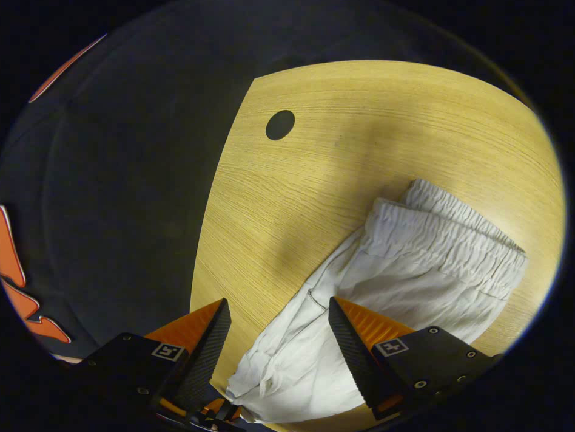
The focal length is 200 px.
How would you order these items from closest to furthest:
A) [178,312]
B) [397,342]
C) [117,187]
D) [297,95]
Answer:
[397,342], [117,187], [297,95], [178,312]

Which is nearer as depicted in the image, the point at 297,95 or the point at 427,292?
the point at 427,292

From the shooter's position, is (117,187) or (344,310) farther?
(117,187)

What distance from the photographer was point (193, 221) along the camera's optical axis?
1.290 ft

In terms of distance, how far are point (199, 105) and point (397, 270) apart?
42.4 cm

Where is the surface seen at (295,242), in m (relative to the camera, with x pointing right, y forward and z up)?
(0.010, 0.256, -0.039)

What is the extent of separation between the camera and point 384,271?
16.6cm

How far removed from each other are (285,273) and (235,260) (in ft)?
0.382

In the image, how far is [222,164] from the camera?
394mm

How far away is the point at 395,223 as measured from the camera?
6.43 inches

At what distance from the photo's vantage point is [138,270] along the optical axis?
28.5 centimetres

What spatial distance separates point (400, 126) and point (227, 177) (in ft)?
1.066

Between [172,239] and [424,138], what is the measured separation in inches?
18.23

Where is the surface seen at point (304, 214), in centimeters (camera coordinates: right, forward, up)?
(2.3, 25.1, 0.2)

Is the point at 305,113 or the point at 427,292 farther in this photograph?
the point at 305,113

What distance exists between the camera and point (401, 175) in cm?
17.7

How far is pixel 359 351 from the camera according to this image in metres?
0.070

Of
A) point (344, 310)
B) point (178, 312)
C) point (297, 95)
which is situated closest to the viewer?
point (344, 310)

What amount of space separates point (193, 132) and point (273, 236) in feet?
0.874

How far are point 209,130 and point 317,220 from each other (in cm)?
30.0

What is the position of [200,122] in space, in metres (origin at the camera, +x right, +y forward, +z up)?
(-0.165, 0.309, 0.208)

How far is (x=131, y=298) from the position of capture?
27.3 centimetres

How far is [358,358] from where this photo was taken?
0.068m
